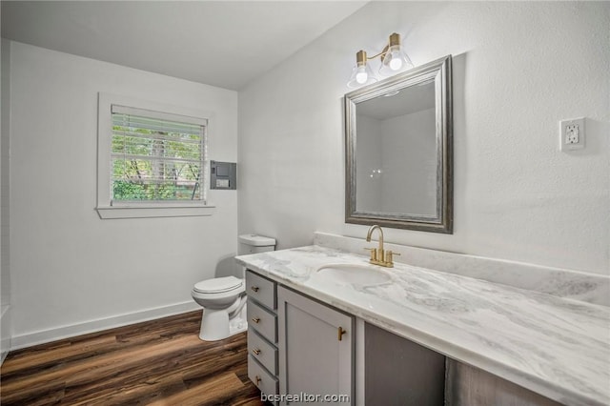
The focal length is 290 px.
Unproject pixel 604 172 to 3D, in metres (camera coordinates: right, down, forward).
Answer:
(1.01, -0.10, 0.98)

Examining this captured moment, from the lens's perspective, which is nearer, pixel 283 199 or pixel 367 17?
pixel 367 17

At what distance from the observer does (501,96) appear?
1.22 meters

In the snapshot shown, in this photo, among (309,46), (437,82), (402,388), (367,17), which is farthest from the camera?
(309,46)

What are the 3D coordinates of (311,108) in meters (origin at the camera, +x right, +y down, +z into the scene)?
(0.05, -0.72, 2.21)

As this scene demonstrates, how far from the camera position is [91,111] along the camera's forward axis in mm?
2477

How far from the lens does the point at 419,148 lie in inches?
59.9

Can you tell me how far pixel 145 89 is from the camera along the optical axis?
107 inches

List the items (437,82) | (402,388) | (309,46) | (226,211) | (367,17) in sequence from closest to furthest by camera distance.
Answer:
(402,388)
(437,82)
(367,17)
(309,46)
(226,211)

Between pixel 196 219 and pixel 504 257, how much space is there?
8.73 feet

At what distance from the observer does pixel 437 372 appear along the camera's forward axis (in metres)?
1.28

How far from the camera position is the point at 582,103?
102 centimetres

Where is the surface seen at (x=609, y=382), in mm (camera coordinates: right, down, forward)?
(597, 352, 567)

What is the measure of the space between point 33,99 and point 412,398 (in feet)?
10.5

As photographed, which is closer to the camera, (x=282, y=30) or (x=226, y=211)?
(x=282, y=30)

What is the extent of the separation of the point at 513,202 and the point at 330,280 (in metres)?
0.83

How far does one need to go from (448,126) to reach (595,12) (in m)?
0.58

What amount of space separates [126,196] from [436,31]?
8.96ft

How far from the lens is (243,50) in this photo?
7.72 ft

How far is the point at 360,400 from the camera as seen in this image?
3.38ft

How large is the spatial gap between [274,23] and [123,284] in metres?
2.53

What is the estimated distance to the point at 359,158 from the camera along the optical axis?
71.9 inches
